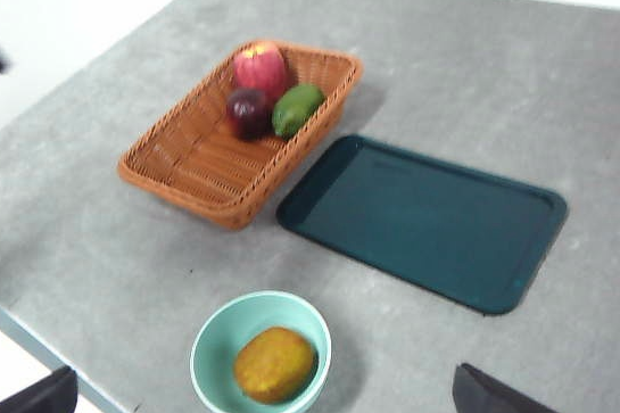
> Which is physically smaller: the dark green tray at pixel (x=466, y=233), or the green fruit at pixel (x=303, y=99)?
the green fruit
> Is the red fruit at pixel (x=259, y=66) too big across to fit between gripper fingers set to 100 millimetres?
no
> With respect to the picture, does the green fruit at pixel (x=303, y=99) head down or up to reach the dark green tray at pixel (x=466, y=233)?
down
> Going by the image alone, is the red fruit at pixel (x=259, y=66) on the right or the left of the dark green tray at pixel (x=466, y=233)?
left
